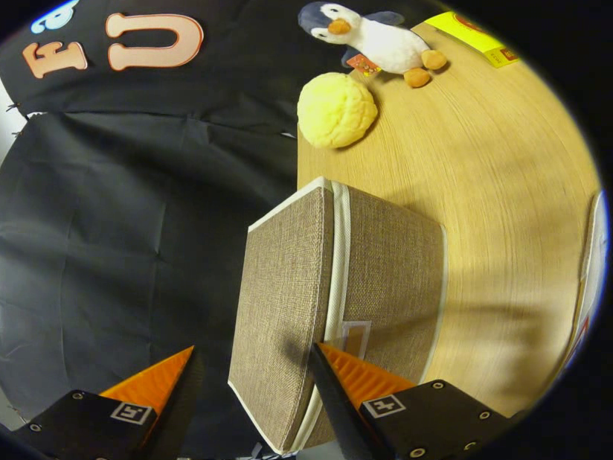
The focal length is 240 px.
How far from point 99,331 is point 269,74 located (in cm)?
122.1

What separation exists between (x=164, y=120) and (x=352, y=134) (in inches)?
29.15

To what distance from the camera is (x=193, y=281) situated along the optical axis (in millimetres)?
785

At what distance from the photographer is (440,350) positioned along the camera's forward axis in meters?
0.223

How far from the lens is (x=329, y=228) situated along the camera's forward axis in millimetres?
167

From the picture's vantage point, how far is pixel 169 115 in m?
0.732

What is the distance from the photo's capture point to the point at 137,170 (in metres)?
0.730

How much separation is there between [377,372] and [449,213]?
24.4 cm

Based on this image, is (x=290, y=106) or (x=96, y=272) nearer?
(x=96, y=272)

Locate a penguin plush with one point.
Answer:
(370, 42)

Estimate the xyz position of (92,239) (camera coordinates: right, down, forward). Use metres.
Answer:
(-0.763, 0.022, 0.633)

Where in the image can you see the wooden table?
[512,195]

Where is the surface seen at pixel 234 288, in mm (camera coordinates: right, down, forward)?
(-260, 247, 847)

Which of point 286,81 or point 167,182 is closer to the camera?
point 286,81

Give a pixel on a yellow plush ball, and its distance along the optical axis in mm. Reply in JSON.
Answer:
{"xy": [337, 110], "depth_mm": 368}

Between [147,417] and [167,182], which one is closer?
[147,417]

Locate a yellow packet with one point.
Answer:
[475, 38]

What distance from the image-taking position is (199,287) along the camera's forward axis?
79.1 centimetres

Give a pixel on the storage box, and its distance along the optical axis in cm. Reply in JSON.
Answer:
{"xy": [393, 283], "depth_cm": 19.1}

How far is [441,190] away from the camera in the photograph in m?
0.287

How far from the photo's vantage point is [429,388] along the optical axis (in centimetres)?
7.4

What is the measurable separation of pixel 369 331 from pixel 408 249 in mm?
89
